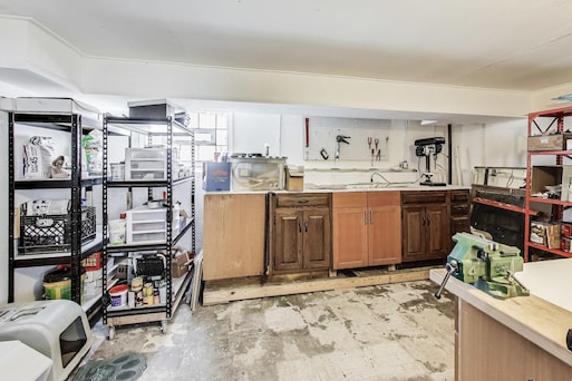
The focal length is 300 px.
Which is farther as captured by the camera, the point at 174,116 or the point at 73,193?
the point at 174,116

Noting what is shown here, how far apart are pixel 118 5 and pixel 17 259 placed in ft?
6.02

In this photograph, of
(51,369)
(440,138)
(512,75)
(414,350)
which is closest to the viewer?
(51,369)

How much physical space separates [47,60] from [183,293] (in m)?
2.19

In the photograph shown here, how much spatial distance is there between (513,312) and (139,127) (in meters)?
3.11

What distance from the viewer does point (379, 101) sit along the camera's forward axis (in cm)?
302

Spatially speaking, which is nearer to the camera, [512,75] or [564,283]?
[564,283]

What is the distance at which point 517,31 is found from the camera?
6.27ft

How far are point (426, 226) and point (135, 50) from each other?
135 inches

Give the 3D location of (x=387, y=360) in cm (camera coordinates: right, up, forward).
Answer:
(71, -118, 201)

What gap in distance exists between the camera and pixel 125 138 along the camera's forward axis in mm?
3718

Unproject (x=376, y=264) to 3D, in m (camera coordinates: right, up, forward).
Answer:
(1.07, -0.87, 3.42)

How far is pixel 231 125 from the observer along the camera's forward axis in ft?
12.5

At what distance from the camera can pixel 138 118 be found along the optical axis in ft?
7.98

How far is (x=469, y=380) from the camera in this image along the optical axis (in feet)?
3.71

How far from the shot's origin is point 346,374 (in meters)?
1.89

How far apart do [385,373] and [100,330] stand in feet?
7.33

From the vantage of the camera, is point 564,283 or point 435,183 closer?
point 564,283

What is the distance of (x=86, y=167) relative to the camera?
8.07 ft

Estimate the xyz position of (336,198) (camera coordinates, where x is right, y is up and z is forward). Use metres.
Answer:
(0.58, -0.10, 3.32)

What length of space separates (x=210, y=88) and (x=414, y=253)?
9.45ft

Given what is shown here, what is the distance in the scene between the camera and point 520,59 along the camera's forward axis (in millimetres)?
2378

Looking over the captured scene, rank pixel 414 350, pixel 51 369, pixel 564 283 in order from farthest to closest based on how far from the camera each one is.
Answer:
pixel 414 350, pixel 51 369, pixel 564 283
